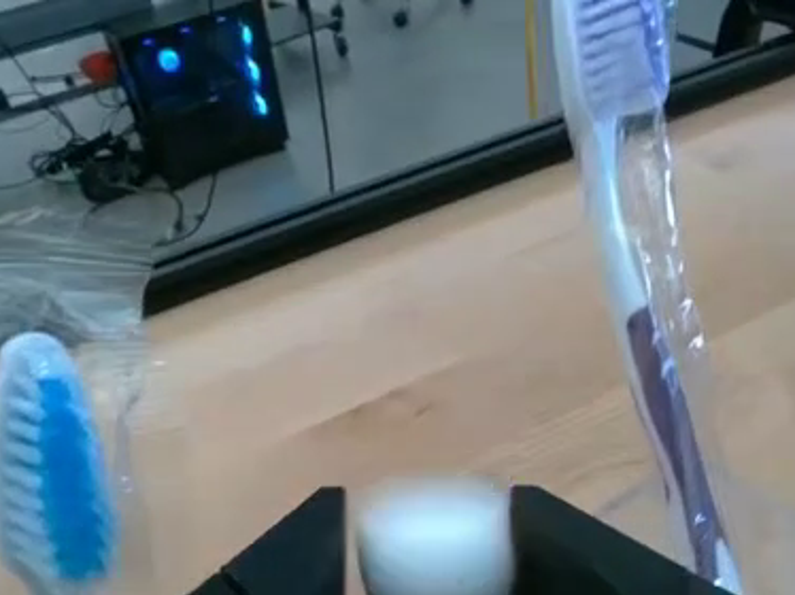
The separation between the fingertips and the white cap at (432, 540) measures 0.7 in.
